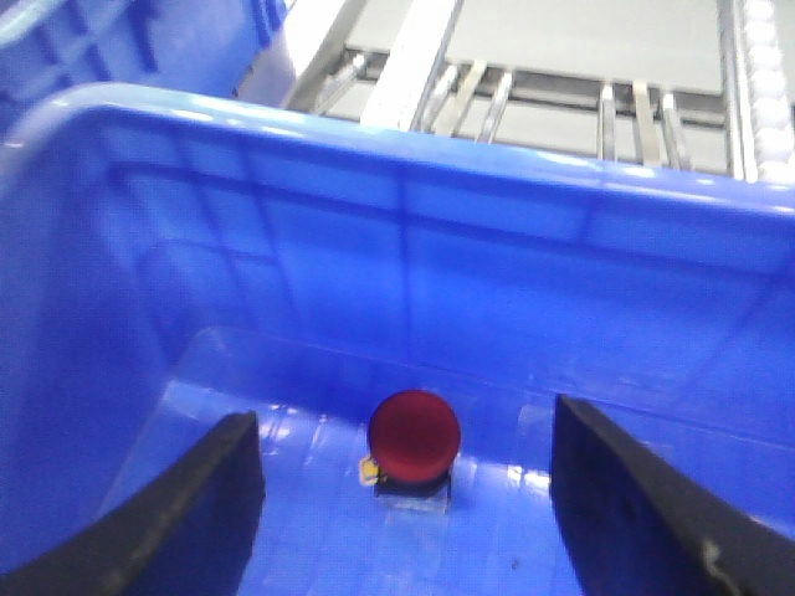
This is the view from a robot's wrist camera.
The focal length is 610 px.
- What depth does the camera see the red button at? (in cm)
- 23.9 centimeters
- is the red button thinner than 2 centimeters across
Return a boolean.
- False
